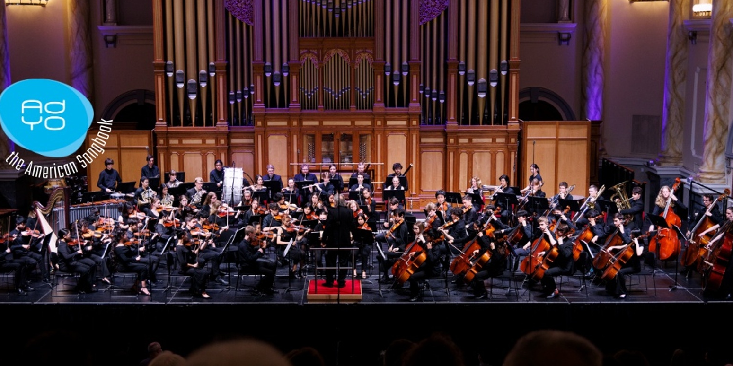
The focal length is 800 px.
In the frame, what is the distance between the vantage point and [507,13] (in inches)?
646

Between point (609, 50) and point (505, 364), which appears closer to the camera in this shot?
point (505, 364)

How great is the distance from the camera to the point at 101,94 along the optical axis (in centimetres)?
1873

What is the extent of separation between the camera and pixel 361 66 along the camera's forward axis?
16.3 meters

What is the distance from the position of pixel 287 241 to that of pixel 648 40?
10458mm

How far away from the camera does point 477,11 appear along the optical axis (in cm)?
1632

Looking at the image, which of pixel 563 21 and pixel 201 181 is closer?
pixel 201 181

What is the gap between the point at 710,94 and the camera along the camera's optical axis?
14.5 meters

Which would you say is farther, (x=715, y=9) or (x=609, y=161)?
(x=609, y=161)

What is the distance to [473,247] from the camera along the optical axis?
10797 mm

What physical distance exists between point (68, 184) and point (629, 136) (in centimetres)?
1227

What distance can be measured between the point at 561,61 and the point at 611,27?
4.94ft

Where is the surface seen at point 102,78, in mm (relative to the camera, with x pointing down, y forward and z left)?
(-2464, 18700, 6195)

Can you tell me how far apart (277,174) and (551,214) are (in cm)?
637

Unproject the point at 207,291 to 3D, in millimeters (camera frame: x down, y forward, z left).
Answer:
(1507, 11032, 2206)

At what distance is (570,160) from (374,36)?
4876mm

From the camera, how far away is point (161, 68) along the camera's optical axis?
53.8 feet

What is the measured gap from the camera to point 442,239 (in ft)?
34.6

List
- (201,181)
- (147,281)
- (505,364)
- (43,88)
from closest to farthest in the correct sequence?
(505,364) < (147,281) < (201,181) < (43,88)

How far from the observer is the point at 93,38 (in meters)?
18.5

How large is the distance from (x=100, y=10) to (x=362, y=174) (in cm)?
844

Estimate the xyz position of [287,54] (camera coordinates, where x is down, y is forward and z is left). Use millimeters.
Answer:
(-2619, 16223, 1620)

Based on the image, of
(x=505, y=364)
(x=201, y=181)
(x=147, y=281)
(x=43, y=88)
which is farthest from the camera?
(x=43, y=88)
